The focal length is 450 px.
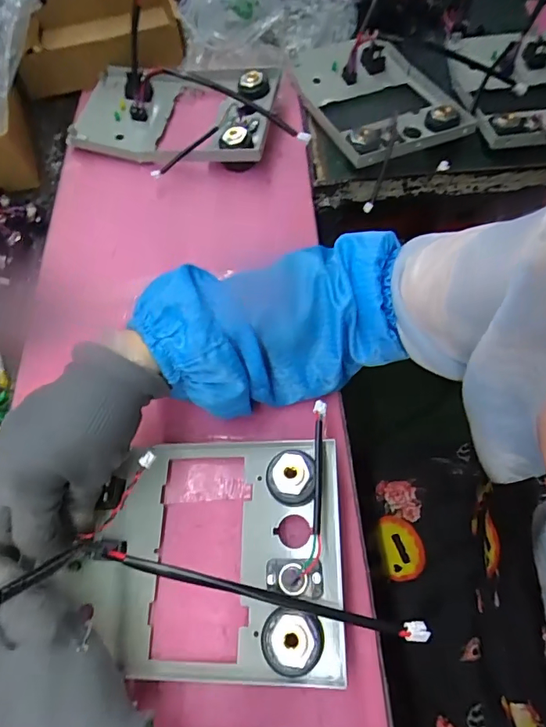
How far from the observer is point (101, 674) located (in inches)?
9.51

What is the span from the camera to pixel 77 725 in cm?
22.1

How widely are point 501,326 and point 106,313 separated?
347mm

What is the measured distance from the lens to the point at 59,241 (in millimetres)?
469

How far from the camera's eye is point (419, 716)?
1.477ft

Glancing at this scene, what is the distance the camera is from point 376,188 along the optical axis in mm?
519

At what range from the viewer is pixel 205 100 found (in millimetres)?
570

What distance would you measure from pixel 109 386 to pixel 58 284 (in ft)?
0.768

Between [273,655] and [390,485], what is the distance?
0.939 feet

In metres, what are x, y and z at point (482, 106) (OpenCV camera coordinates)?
(0.245, -0.301, 0.530)

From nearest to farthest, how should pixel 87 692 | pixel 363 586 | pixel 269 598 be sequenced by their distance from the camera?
1. pixel 87 692
2. pixel 269 598
3. pixel 363 586

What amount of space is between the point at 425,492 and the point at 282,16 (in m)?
0.640

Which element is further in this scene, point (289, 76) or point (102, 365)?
point (289, 76)

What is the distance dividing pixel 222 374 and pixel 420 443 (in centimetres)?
39.2

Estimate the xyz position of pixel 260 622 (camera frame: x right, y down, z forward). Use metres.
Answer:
(-0.008, 0.170, 0.296)

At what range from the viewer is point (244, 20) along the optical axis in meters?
0.572

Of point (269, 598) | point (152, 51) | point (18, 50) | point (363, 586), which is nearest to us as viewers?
point (269, 598)

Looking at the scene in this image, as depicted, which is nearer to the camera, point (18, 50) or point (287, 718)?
point (287, 718)

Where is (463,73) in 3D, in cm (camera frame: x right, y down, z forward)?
(25.2, -38.3, 59.7)

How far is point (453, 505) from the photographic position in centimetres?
49.8

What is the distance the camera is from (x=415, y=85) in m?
0.583

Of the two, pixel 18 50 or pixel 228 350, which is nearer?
pixel 228 350

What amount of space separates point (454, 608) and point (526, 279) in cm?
36.5
